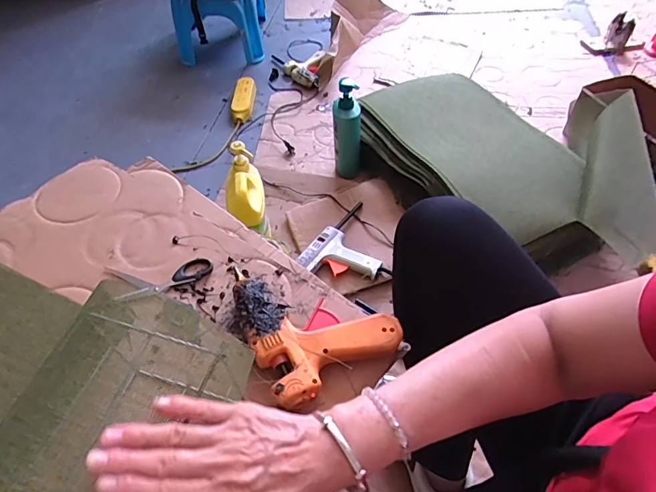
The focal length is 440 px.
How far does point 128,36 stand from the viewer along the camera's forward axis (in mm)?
1636

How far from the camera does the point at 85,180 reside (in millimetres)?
677

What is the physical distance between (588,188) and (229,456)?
888mm

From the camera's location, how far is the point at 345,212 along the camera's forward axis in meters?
1.055

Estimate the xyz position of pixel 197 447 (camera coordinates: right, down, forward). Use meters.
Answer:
(-0.091, 0.140, 0.309)

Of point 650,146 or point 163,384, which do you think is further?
point 650,146

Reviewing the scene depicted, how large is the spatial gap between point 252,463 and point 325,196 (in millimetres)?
825

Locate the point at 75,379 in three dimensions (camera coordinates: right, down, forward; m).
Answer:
(-0.187, 0.099, 0.328)

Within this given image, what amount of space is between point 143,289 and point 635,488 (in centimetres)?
51.3

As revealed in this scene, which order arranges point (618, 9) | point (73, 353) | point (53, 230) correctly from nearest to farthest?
1. point (73, 353)
2. point (53, 230)
3. point (618, 9)

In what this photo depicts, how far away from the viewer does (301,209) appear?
1.048 metres

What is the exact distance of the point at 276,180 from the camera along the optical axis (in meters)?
1.120

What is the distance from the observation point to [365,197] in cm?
107.2

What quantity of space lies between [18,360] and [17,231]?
203 millimetres

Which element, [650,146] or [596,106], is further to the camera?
[596,106]

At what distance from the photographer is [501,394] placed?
1.165ft

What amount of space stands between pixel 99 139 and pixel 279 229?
25.42 inches

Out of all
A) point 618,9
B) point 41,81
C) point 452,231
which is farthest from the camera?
point 618,9

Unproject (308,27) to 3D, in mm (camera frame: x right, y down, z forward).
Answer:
(-68, -778, 1579)

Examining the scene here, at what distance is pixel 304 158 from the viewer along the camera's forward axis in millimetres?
1202

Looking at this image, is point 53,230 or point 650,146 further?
point 650,146

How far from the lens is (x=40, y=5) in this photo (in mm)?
1819

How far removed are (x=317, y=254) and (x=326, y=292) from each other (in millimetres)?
405
